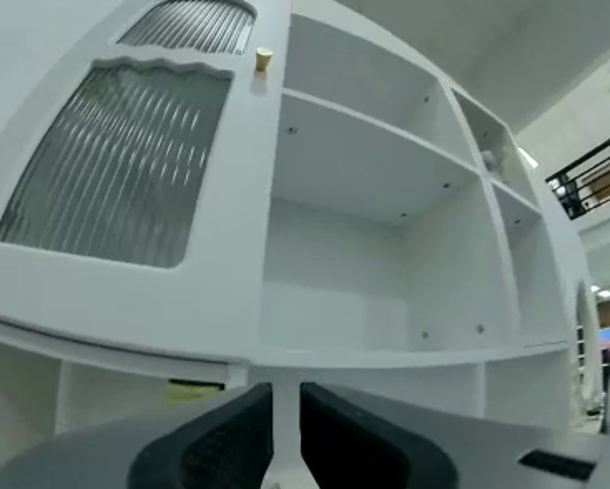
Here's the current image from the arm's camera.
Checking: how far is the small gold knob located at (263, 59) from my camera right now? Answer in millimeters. 274 mm
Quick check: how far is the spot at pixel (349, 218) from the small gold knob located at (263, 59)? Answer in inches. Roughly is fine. 15 in
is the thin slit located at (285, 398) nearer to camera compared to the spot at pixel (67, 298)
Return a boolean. false
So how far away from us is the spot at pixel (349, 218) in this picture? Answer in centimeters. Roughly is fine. 59 cm
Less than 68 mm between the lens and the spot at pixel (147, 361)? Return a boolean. false
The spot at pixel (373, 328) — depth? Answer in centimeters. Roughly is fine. 51 cm
